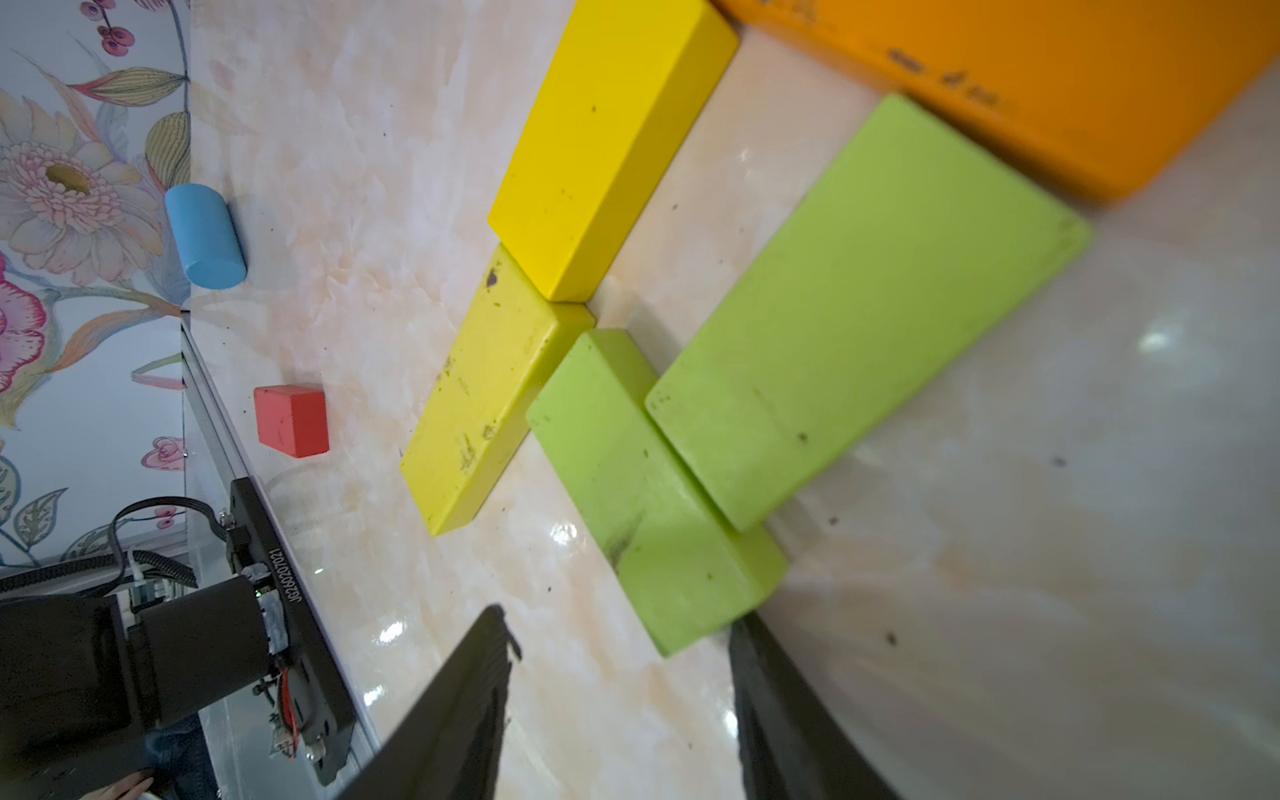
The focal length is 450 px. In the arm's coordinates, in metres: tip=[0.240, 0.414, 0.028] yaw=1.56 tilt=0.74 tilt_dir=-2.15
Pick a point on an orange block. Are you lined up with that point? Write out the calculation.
Orange block: pixel (1087, 87)
Spot straight below the gripper: (671, 606)
Error right in the picture: about 0.063 m
Error up in the picture: about 0.087 m
Picture right, in the arm's axes = (cos(yaw), sin(yaw)) = (cos(1.56), sin(1.56)) = (0.011, 1.000)
Picture up, in the arm's axes = (-sin(yaw), cos(yaw)) = (-1.000, 0.011)
Move = error right * picture right + error up * picture up = 0.063 * (0.011, 1.000) + 0.087 * (-1.000, 0.011) = (-0.086, 0.064) m
Goal = tip + move = (0.240, 0.414) + (-0.086, 0.064) = (0.154, 0.478) m
Length of the move = sqrt((-0.086)^2 + 0.064^2) = 0.107 m
Lined up (within 0.02 m)? 0.107 >= 0.02, so no
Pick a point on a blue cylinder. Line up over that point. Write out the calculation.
Blue cylinder: pixel (211, 257)
Spot straight below the gripper: (671, 606)
Error right in the picture: about -0.310 m
Error up in the picture: about 0.105 m
Picture right, in the arm's axes = (cos(yaw), sin(yaw)) = (cos(1.56), sin(1.56)) = (0.011, 1.000)
Picture up, in the arm's axes = (-sin(yaw), cos(yaw)) = (-1.000, 0.011)
Move = error right * picture right + error up * picture up = -0.310 * (0.011, 1.000) + 0.105 * (-1.000, 0.011) = (-0.108, -0.309) m
Goal = tip + move = (0.240, 0.414) + (-0.108, -0.309) = (0.132, 0.105) m
Length of the move = sqrt((-0.108)^2 + (-0.309)^2) = 0.327 m
Lined up already (within 0.02 m)? 0.327 >= 0.02, so no
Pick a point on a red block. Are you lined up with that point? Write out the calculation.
Red block: pixel (291, 421)
Spot straight below the gripper: (671, 606)
Error right in the picture: about -0.208 m
Error up in the picture: about 0.022 m
Picture right, in the arm's axes = (cos(yaw), sin(yaw)) = (cos(1.56), sin(1.56)) = (0.011, 1.000)
Picture up, in the arm's axes = (-sin(yaw), cos(yaw)) = (-1.000, 0.011)
Move = error right * picture right + error up * picture up = -0.208 * (0.011, 1.000) + 0.022 * (-1.000, 0.011) = (-0.024, -0.208) m
Goal = tip + move = (0.240, 0.414) + (-0.024, -0.208) = (0.216, 0.206) m
Length of the move = sqrt((-0.024)^2 + (-0.208)^2) = 0.209 m
Lined up (within 0.02 m)? 0.209 >= 0.02, so no
